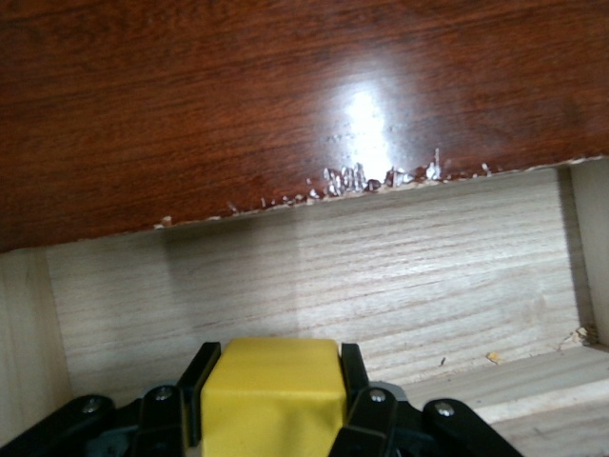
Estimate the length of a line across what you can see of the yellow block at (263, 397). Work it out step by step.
True size ~ 4.8 cm
Opposite edges: (202, 397), (345, 397)
Size in pixels = 345 - 202 = 143 px
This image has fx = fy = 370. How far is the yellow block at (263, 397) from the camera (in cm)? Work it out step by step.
Depth = focal length * true size / size in pixels = 370 * 4.8 / 143 = 12.4 cm
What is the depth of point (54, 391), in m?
0.19
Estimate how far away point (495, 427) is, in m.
0.17
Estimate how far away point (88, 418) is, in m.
0.10
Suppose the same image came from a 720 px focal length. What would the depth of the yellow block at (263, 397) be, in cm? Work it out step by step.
Depth = focal length * true size / size in pixels = 720 * 4.8 / 143 = 24.2 cm
